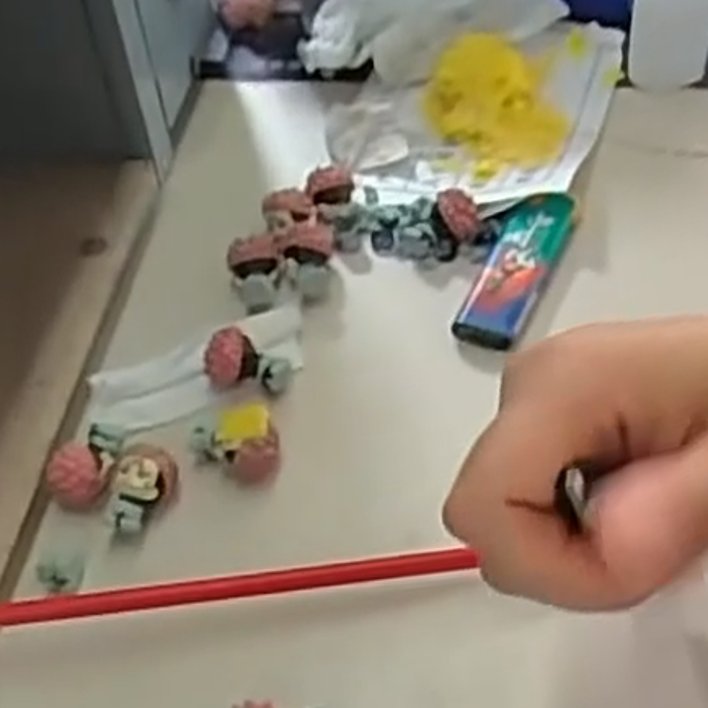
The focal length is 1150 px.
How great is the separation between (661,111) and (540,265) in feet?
0.39

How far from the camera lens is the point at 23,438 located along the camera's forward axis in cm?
37.2

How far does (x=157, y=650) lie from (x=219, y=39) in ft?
1.08

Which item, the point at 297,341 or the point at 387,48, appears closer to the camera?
the point at 297,341

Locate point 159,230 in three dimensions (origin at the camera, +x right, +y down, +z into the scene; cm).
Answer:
(-8.0, -5.1, 46.8)

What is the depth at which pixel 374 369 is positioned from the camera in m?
0.41

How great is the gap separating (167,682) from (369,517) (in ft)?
0.27

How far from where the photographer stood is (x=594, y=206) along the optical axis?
0.44 m

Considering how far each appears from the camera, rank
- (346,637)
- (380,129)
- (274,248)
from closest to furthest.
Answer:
(346,637)
(274,248)
(380,129)

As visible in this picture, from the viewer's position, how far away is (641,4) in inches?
18.36

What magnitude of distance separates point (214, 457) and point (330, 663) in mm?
79

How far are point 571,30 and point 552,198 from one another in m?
0.13

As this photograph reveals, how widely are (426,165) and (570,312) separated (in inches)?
3.82

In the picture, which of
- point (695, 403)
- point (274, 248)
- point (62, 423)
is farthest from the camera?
point (274, 248)

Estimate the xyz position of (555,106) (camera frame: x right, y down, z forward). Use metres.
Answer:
(0.086, -0.106, 0.488)

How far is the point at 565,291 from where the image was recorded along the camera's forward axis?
0.42 m

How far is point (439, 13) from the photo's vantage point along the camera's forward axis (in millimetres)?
507

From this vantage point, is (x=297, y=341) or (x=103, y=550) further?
(x=297, y=341)

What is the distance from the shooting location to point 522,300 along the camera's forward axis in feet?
1.33

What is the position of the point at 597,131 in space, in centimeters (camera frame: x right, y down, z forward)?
(10.0, -9.2, 47.1)

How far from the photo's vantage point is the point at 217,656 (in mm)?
338

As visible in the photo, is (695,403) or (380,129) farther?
(380,129)

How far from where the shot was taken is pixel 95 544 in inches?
14.30
